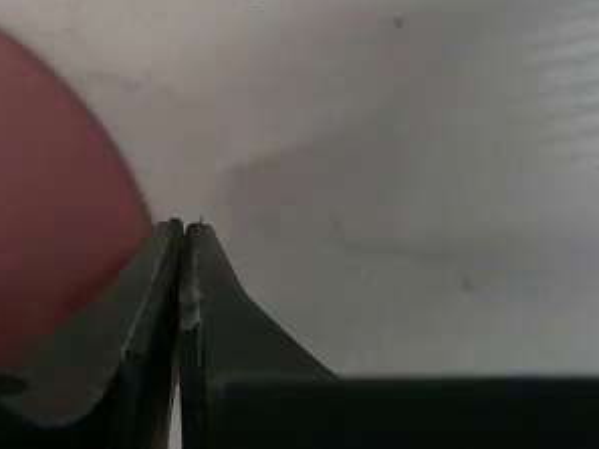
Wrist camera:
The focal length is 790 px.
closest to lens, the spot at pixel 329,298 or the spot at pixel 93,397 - the spot at pixel 93,397
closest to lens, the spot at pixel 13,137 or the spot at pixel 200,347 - the spot at pixel 200,347
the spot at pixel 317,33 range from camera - 6.1 inches
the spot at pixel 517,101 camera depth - 6.0 inches
